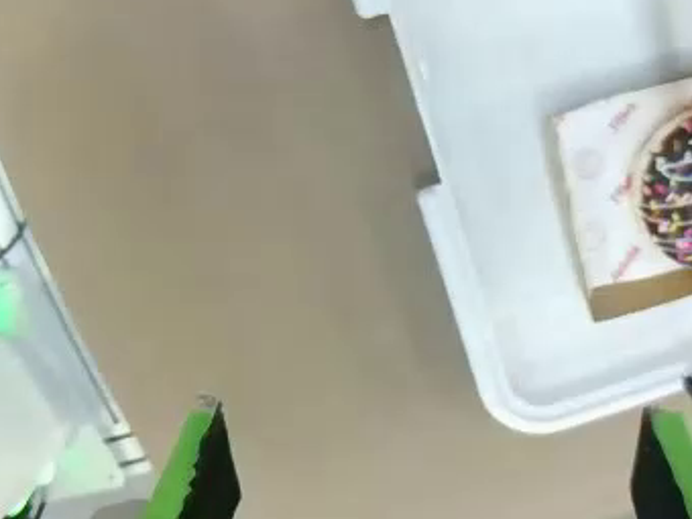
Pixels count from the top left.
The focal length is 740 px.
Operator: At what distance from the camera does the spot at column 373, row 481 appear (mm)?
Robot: ~508 millimeters.
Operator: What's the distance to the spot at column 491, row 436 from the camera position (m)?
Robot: ~0.492 meters.
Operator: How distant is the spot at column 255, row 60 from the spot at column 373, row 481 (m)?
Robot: ~0.297 meters.
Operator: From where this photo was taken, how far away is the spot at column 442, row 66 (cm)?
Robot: ~39.2 centimeters.
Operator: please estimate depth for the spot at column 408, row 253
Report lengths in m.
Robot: ~0.442 meters.
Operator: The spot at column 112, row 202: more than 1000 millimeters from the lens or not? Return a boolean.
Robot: False
